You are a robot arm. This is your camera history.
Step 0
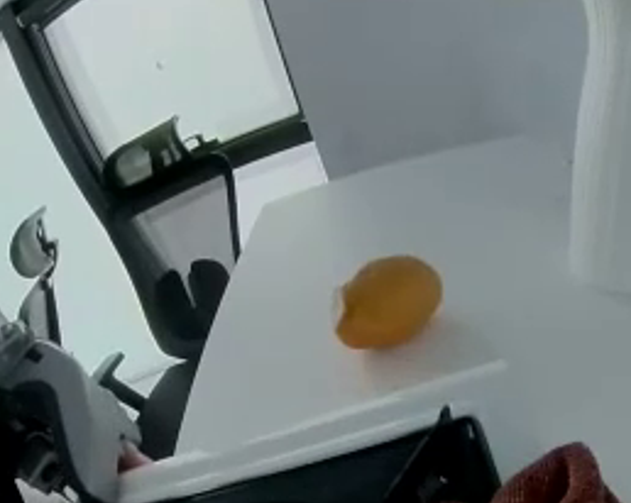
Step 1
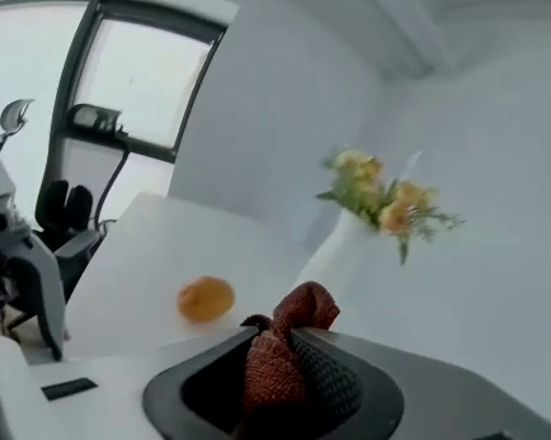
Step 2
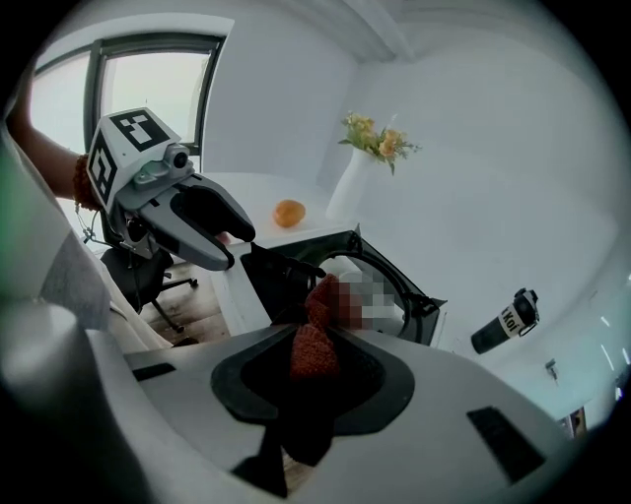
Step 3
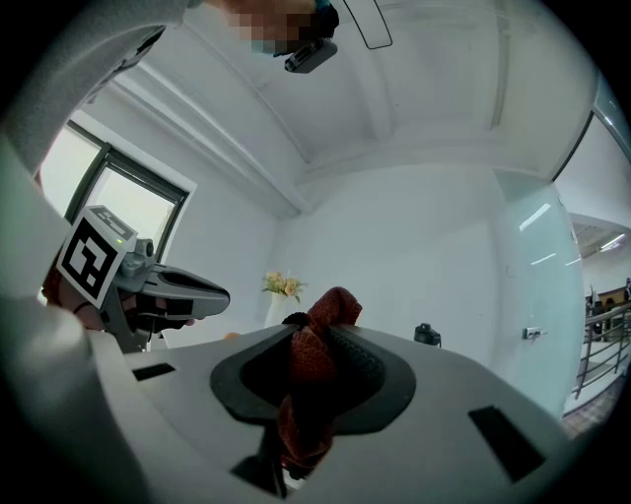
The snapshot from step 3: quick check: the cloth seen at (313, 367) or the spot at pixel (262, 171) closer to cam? cloth seen at (313, 367)
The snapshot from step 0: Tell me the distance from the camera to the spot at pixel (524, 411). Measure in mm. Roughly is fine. 191
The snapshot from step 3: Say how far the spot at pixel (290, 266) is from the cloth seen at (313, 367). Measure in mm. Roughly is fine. 1485
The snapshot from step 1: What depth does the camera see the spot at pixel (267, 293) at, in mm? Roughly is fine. 405
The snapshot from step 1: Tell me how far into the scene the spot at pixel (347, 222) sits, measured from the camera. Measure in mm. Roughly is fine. 315
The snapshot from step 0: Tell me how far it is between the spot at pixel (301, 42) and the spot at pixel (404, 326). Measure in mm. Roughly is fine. 1009
